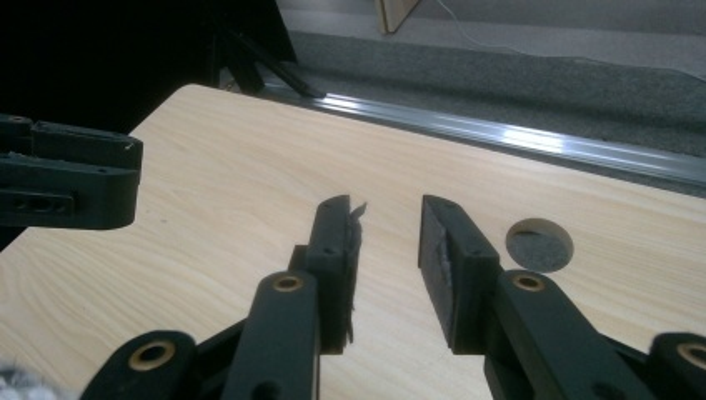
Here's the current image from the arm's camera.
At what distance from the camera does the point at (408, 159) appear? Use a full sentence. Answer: From the lens, the point at (408, 159) is about 37.1 cm away.
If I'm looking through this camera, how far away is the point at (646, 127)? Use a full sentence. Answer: From the lens, the point at (646, 127) is about 103.1 cm away.
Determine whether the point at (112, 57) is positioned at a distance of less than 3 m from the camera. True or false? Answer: true
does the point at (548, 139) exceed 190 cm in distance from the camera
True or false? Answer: false
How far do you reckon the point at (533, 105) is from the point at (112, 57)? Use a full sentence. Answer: The straight-line distance between the point at (533, 105) and the point at (112, 57) is 132.1 cm.
